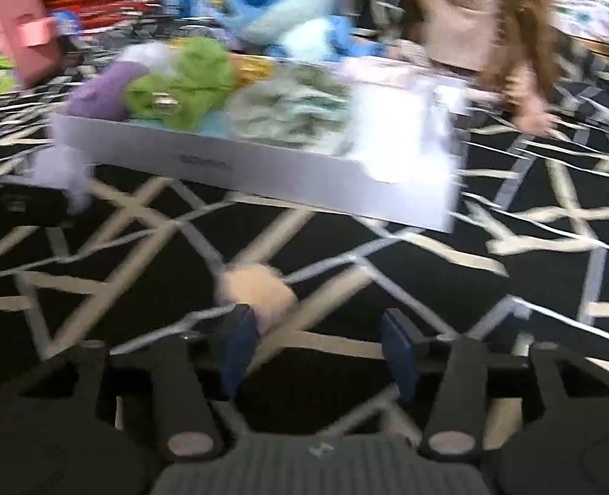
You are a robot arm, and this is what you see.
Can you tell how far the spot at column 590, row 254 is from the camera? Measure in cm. 21.6 cm
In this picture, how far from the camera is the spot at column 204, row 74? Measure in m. 0.290 m
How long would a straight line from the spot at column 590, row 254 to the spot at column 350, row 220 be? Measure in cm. 14.0 cm
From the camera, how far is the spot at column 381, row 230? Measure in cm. 23.5 cm
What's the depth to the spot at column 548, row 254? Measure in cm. 21.6 cm
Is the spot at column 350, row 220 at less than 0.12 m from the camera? nope
